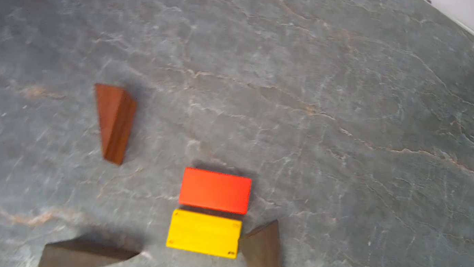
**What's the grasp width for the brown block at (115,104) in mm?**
Edge to edge, the brown block at (115,104) spans 29 mm.

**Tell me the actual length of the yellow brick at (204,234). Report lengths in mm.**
Measured end to end, the yellow brick at (204,234) is approximately 58 mm.

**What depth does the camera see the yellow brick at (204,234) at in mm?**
Measured from the camera, the yellow brick at (204,234) is 193 mm away.

